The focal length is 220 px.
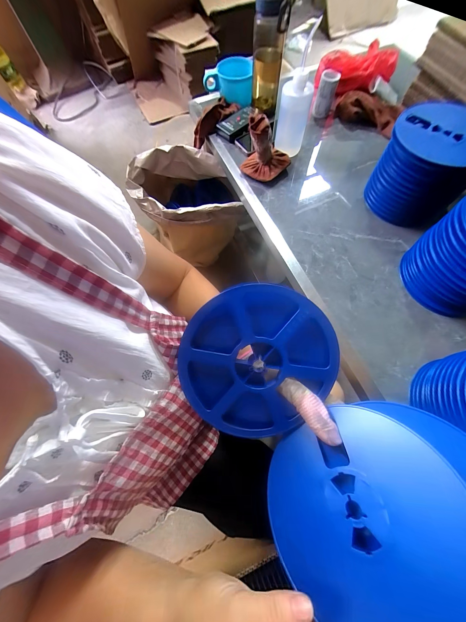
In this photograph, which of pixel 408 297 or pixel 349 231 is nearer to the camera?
pixel 408 297

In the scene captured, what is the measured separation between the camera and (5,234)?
0.141 meters

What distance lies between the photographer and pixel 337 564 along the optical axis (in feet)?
0.659

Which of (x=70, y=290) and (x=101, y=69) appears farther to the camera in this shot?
(x=101, y=69)

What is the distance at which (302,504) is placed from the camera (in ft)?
0.777

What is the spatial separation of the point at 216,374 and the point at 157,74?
8.678 ft

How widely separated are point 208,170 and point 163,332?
671 mm

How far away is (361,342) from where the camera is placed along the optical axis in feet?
1.407

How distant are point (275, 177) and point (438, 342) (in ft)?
1.677

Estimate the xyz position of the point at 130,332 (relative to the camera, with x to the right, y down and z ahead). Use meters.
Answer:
(-0.100, 0.021, 0.217)

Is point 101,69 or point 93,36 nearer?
point 93,36

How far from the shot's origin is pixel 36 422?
17.2 cm

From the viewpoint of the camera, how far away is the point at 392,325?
17.22 inches

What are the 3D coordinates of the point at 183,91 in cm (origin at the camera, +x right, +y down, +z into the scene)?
(-35.0, -154.6, 157.4)

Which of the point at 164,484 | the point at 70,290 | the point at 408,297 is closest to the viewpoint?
the point at 70,290

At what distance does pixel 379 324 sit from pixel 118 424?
0.464 metres

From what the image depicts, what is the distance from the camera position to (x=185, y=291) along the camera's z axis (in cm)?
34.9

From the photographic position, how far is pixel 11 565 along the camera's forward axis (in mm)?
168

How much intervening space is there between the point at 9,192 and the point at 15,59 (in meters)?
2.548

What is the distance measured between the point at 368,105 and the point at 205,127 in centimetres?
45.5

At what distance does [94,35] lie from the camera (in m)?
1.577

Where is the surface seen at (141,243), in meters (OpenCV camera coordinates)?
(-0.099, -0.072, 0.241)

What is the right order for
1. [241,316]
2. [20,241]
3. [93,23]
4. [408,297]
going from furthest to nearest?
[93,23]
[408,297]
[241,316]
[20,241]
